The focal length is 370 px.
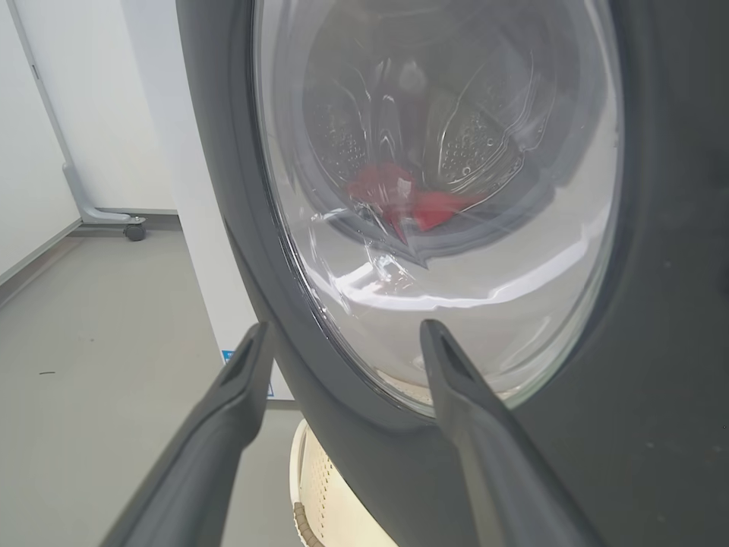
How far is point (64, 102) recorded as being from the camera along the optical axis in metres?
0.876

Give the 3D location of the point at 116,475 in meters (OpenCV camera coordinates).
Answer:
(-0.345, 0.284, 0.493)

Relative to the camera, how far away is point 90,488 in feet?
1.558

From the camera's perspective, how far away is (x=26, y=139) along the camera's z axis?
86.4cm

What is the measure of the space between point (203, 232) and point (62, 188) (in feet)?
3.004

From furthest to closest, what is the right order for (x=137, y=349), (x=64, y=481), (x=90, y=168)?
(x=90, y=168), (x=137, y=349), (x=64, y=481)

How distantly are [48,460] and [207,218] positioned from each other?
1.463 ft

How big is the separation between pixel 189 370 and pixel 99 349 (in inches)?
8.03

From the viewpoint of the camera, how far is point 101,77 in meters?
0.843

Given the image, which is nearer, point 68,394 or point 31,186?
point 68,394

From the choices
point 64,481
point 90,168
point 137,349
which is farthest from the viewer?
point 90,168

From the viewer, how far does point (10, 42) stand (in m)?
0.771

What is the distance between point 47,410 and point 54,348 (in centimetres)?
16.6

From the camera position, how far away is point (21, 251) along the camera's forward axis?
36.00 inches

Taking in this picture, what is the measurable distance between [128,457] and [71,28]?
3.107 ft

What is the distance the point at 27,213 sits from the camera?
2.981ft

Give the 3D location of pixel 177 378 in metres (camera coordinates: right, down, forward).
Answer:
(-0.331, 0.187, 0.640)

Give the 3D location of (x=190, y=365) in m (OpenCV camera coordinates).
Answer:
(-0.318, 0.170, 0.666)

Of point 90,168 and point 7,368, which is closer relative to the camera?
point 7,368

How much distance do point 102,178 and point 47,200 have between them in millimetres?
158

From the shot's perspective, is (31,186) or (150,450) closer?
(150,450)

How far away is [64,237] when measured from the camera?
1043mm

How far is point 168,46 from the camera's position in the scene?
31.9cm
